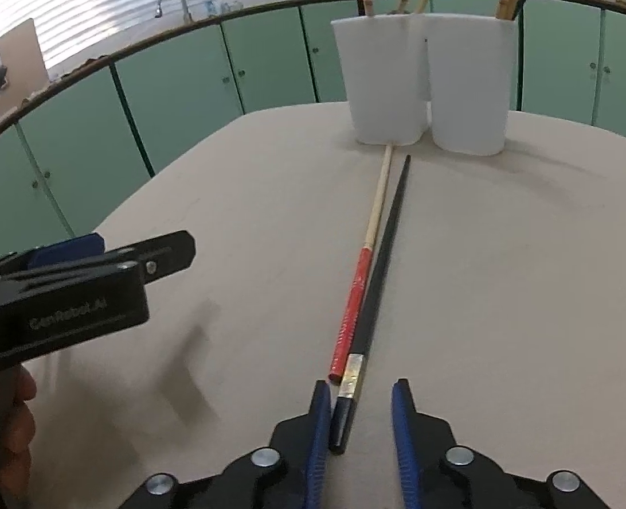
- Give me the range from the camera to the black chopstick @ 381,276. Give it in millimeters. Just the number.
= 177
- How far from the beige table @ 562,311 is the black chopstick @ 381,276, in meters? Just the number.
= 0.093
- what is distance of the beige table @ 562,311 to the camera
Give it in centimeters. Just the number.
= 13.4
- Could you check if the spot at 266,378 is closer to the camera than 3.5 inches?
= No
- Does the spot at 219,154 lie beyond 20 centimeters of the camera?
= Yes
